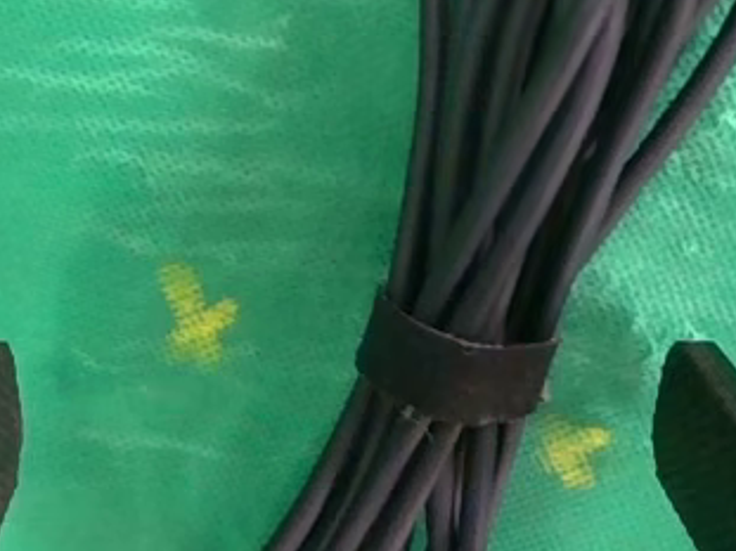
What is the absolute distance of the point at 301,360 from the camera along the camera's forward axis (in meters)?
0.160

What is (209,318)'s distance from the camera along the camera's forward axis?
0.519 feet

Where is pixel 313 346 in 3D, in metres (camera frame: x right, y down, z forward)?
(-0.009, 0.011, 0.159)

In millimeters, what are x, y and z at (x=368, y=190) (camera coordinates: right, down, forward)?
(0, -12, 153)

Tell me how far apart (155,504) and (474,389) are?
0.210 feet

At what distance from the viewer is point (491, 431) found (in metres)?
0.142

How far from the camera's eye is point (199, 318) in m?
0.158

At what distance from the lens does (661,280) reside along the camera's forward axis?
15.7 centimetres

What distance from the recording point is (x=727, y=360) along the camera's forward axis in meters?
0.146

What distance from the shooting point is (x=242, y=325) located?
0.159m

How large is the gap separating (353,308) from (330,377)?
0.012 metres

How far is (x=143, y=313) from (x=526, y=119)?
0.068 meters

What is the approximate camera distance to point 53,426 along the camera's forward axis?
0.163 m

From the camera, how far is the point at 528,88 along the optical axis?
4.92 inches

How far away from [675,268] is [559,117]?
0.137 ft

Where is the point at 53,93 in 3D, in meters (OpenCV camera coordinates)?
(-0.047, -0.027, 0.150)

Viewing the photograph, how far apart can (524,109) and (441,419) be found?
41mm

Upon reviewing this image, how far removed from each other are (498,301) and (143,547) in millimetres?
78
